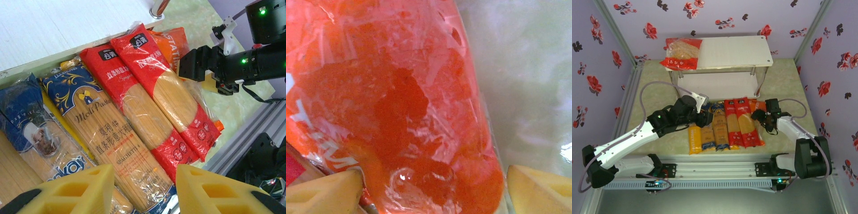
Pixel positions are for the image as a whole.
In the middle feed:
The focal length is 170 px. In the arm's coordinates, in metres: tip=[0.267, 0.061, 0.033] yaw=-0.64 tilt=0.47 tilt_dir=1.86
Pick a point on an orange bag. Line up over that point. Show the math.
Orange bag: at (402, 98)
Spot straight below the gripper: (433, 175)
Error right in the picture: about -0.004 m
Error up in the picture: about 0.043 m
Picture right, in the arm's axes = (cos(yaw), sin(yaw)) = (cos(-0.64), sin(-0.64)) = (0.802, -0.597)
Picture up, in the arm's axes = (-sin(yaw), cos(yaw)) = (0.597, 0.802)
Move = error right * picture right + error up * picture up = -0.004 * (0.802, -0.597) + 0.043 * (0.597, 0.802) = (0.022, 0.037) m
New position = tip + move = (0.267, 0.061) + (0.022, 0.037) = (0.289, 0.098) m
Distance to move = sqrt(0.022^2 + 0.037^2) = 0.043 m
Lined up to begin with (within 0.02 m)? 0.043 >= 0.02, so no
